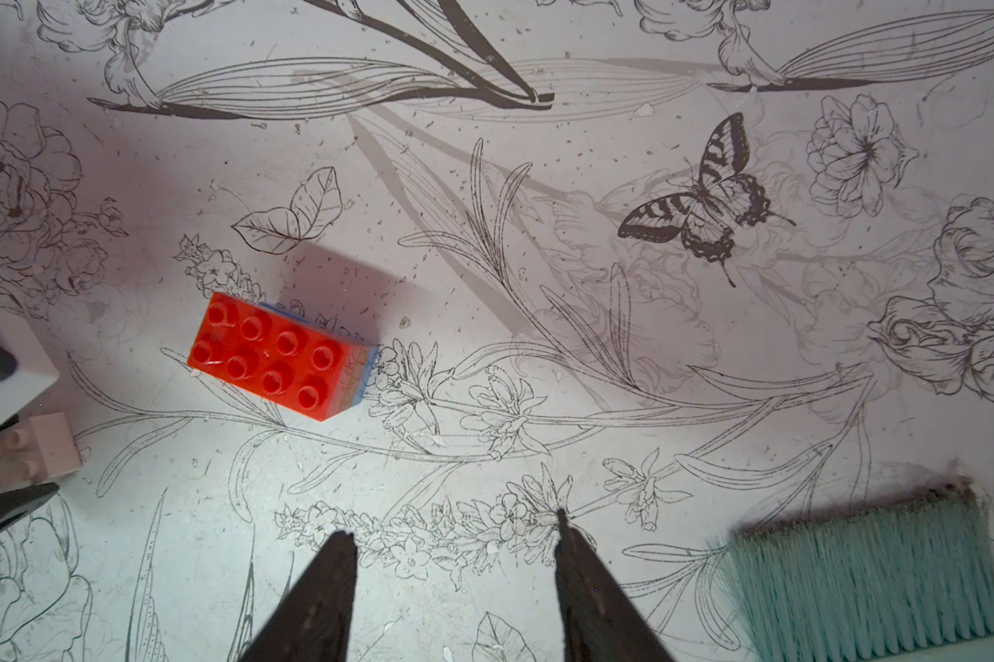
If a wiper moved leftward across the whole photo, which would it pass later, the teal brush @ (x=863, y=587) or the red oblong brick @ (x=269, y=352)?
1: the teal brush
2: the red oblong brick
2: the red oblong brick
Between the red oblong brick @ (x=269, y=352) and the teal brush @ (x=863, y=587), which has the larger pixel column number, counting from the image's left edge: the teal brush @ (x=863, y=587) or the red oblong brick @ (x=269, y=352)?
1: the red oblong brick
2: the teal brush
2: the teal brush
